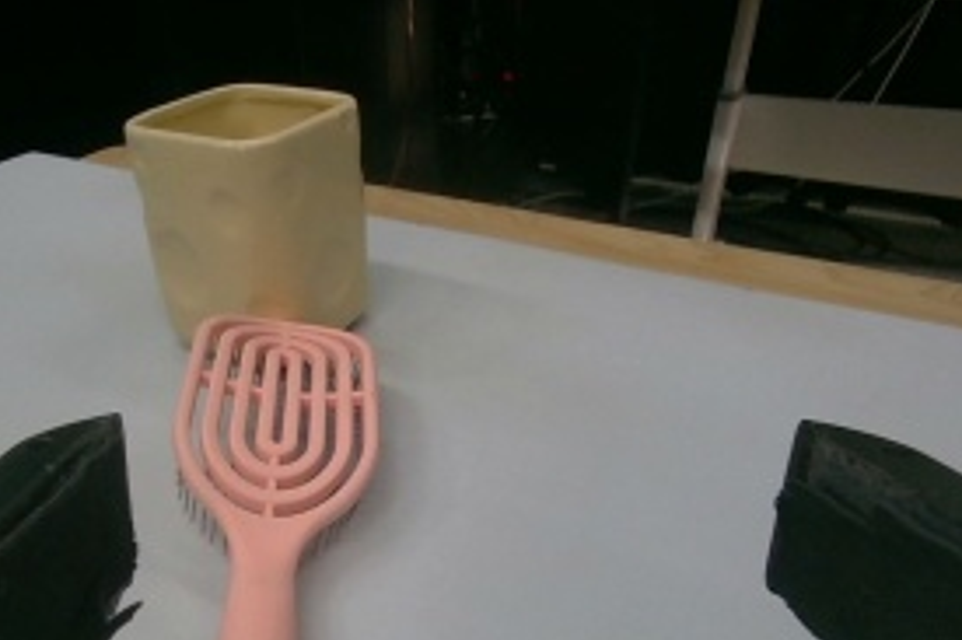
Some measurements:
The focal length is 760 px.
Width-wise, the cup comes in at 3.8 inches.
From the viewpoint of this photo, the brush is 10.3 inches away.
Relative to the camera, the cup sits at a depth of 12.0 inches.
